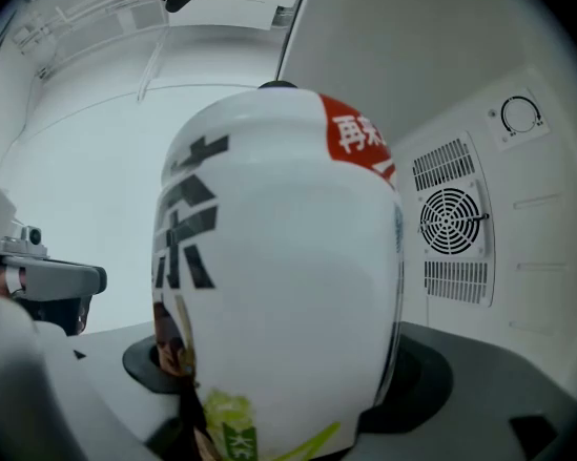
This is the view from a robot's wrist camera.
**Question:** the depth at the spot at [407, 274] (millimetres)? No need to be exact. Just the number.
**Answer:** 212

**Question:** Is the spot at [382, 125] more distant from the camera than 90 mm? Reply YES or NO.
**Answer:** YES.

**Question:** distance the spot at [418, 198] and the spot at [414, 274]
[millimetres] No need to be exact. Just the number.
**Answer:** 109

**Question:** Depth reading at the spot at [418, 198] (millimetres)? No need to be exact. Just the number.
**Answer:** 196

**Question:** Distance of the spot at [407, 187] from the lens (millimetres)? No need to be exact. Just the number.
**Answer:** 214

**Question:** distance camera the spot at [414, 274]
[millimetres] No need to be exact. Just the number.
**Answer:** 200

**Question:** What's the as-the-crow-flies distance from the spot at [382, 125] to the spot at [407, 274] (millimetres)? No need to be exact. Just the number.
**Answer:** 220

**Question:** Please report the distance between the lens and the spot at [415, 239]. [millimetres] No need to be exact. Just the number.
**Answer:** 202

